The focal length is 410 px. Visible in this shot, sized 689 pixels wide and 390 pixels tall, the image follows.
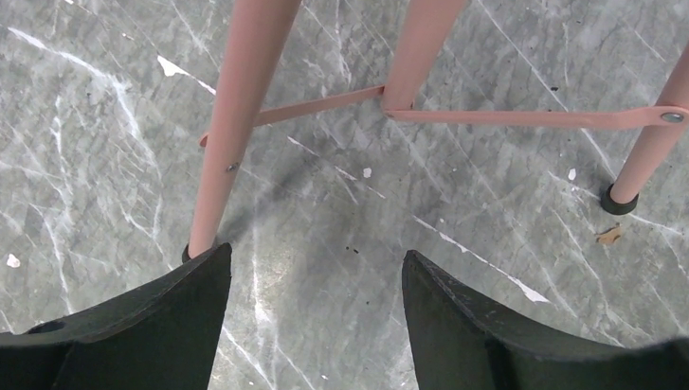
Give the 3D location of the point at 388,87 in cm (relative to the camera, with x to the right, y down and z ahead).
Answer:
(2.7, -6.8, 26.3)

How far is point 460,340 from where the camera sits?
3.23 inches

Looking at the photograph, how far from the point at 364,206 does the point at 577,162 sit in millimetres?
152

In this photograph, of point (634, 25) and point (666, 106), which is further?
point (634, 25)

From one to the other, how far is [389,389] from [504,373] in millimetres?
235

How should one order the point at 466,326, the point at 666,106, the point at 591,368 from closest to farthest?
1. the point at 591,368
2. the point at 466,326
3. the point at 666,106

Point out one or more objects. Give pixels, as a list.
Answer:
- pink leg (236, 111)

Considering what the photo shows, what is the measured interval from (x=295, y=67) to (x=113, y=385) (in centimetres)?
25.9

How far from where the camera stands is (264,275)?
280mm

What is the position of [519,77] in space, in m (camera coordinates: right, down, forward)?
(0.124, -0.084, 0.296)

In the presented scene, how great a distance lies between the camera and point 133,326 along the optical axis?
0.249 feet

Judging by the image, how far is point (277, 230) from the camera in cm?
28.3

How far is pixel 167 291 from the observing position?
9.6 cm

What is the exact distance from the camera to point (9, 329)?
0.274m

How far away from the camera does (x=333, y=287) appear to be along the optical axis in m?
0.279

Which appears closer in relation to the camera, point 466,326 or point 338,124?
point 466,326

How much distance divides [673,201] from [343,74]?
246 millimetres

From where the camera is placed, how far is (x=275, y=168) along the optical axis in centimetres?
28.7
